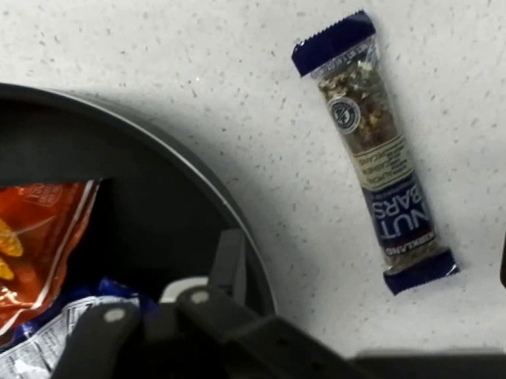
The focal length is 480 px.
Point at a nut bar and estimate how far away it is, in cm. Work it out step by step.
Location: (378, 159)
Edges: (327, 27), (432, 280)
Size in pixels = √((432 − 327)² + (280 − 27)²) = 274 px
True size ≈ 16.5 cm
Depth = focal length × true size / size in pixels = 480 × 16.5 / 274 = 28.9 cm
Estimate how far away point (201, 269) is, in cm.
30.8
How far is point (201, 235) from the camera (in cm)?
30.1
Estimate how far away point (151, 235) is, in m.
0.30
